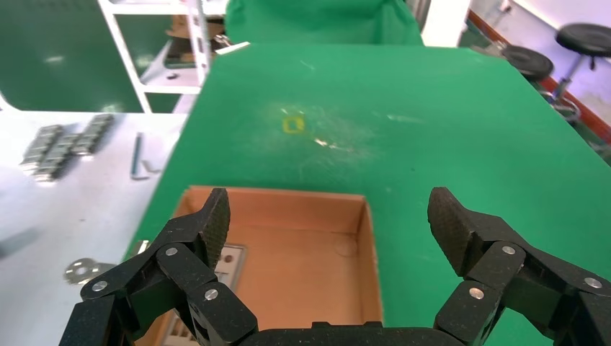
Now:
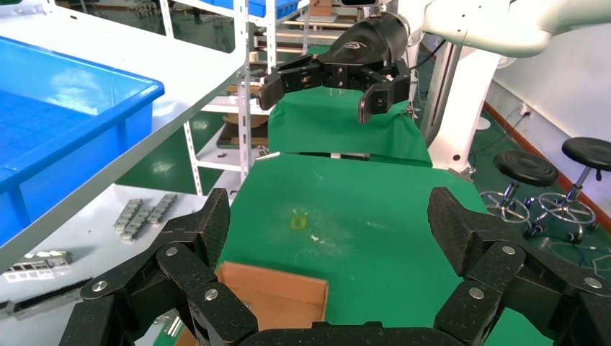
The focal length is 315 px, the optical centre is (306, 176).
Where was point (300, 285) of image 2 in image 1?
[320, 209]
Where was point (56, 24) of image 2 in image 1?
out of view
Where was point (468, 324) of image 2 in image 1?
on the gripper
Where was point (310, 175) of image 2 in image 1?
[296, 65]
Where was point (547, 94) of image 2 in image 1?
out of view
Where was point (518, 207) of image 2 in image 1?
hidden
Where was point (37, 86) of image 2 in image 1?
out of view
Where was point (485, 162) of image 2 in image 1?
hidden
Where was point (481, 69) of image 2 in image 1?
out of view
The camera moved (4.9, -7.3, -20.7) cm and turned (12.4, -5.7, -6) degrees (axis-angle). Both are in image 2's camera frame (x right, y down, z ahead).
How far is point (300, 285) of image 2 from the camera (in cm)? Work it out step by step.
In image 1: (320, 209)
Lens distortion: small
Corrected for the turn = (320, 209) rotated by (-12.4, 5.7, 6) degrees = (346, 284)
Shift in x = 346 - 300 = 46 px
Pixels from centre = 346 - 306 = 40 px
Depth = (focal length * move right - pixels from centre * move ahead) / shift = (315 * 4.9 - 40 * (-20.7)) / 46 = (1543.5 - (-828)) / 46 = 2371.5 / 46 = 51.6 cm
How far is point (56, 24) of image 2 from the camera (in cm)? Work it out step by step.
In image 1: out of view, so can't triangulate
Estimated depth ≈ 68.5 cm
